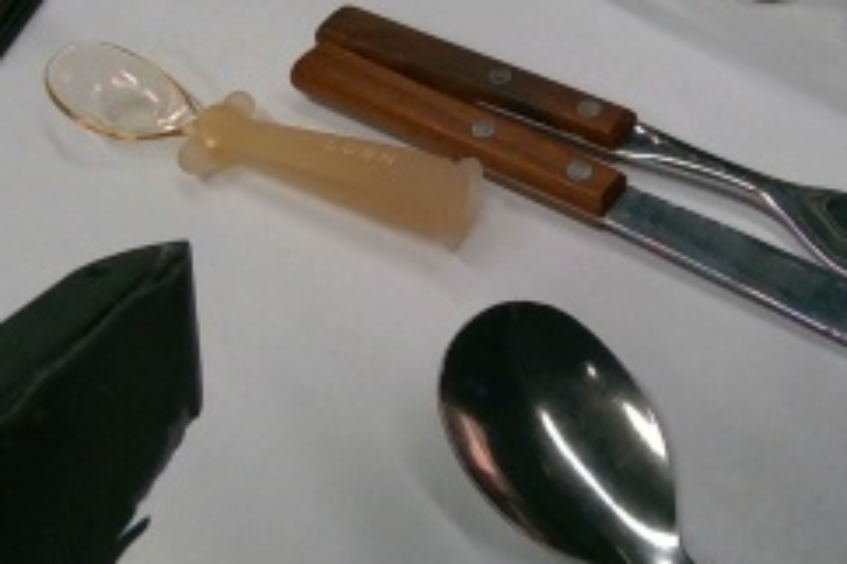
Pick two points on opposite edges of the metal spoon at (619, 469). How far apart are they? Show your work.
Physical size ≈ 2.9 cm
Edge pixels: (534, 534), (666, 435)
Apparent size = √((666 - 534)² + (534 - 435)²) = 165 px
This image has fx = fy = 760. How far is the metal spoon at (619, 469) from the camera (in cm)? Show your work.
Depth = focal length · physical size / apparent size = 760 · 2.9 / 165 = 13.4 cm
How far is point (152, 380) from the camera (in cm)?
7.2
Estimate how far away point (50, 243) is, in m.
0.188
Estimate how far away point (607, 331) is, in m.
0.158
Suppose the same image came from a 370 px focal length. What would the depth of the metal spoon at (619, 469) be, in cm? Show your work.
Depth = focal length · physical size / apparent size = 370 · 2.9 / 165 = 6.5 cm
